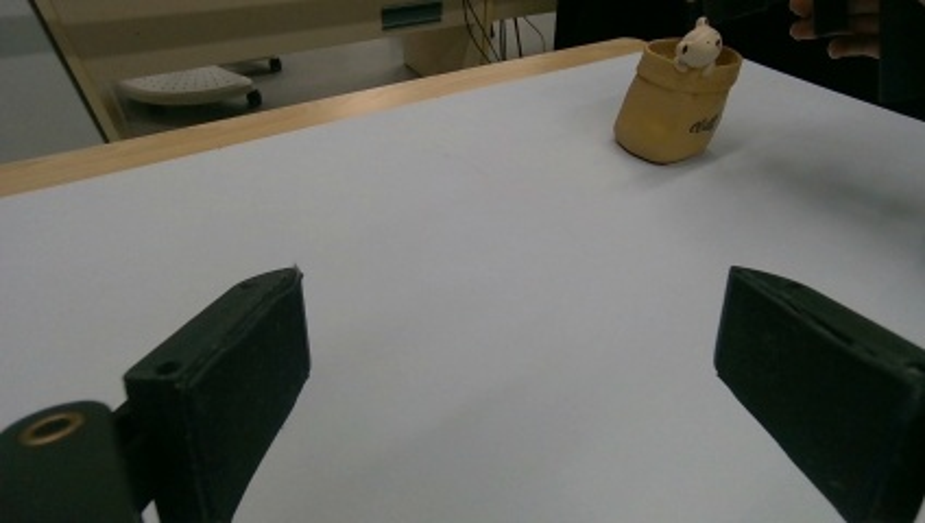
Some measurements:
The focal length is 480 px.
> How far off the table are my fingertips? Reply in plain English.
To bring its tips level with the table, the hand must descend 11.2 centimetres.
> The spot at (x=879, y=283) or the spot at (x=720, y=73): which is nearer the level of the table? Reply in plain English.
The one that's lower is the spot at (x=879, y=283).
